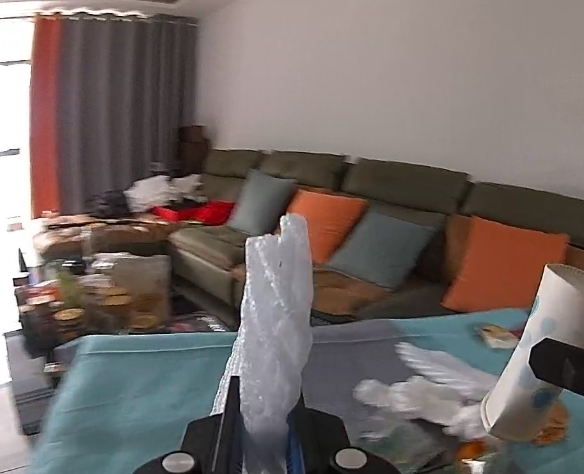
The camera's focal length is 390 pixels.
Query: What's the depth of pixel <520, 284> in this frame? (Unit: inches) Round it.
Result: about 50 in
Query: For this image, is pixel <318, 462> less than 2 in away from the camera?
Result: no
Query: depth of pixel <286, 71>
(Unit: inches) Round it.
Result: about 110 in
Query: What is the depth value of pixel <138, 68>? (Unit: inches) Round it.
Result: about 132 in
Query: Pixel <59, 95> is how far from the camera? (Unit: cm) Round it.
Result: about 292 cm
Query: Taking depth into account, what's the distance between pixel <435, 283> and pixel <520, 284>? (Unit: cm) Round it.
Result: about 44 cm
